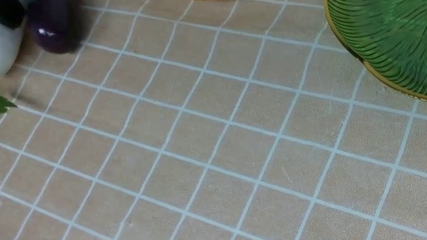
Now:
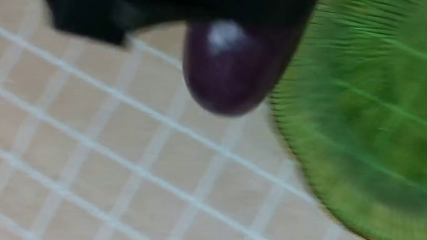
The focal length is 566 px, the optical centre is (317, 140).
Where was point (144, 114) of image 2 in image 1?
[230, 80]
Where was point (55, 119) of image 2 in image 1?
[155, 101]
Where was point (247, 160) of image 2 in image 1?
[321, 92]
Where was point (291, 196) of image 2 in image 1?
[362, 110]
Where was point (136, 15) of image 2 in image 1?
moved
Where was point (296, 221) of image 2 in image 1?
[369, 129]
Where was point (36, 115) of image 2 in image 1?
[139, 103]
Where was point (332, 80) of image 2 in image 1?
[385, 16]
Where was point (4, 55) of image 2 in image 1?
[112, 66]
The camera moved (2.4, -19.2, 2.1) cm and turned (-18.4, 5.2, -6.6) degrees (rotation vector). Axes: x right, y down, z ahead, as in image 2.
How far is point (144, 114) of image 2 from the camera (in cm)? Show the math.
Same point in image 1: (230, 80)
Lens distortion: small
Corrected for the turn = (230, 80) rotated by (18.4, -5.2, 6.6) degrees = (185, -135)
Parallax in y = -135 - 114 = -249 px
Pixels from centre = -135 - 140 = -275 px
Depth = (focal length * move down - pixels from centre * move ahead) / parallax = (566 * (-19.2) - (-275) * 2.1) / (-249) = (-10867.2 - (-577.5)) / (-249) = -10289.7 / (-249) = 41.3 cm
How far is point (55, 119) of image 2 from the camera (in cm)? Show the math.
Same point in image 1: (155, 101)
Lens distortion: small
Corrected for the turn = (155, 101) rotated by (18.4, -5.2, 6.6) degrees = (98, -122)
Parallax in y = -122 - 119 = -241 px
Pixels from centre = -122 - 140 = -262 px
Depth = (focal length * move down - pixels from centre * move ahead) / parallax = (566 * (-19.2) - (-262) * 2.1) / (-241) = (-10867.2 - (-550.2)) / (-241) = -10317 / (-241) = 42.8 cm
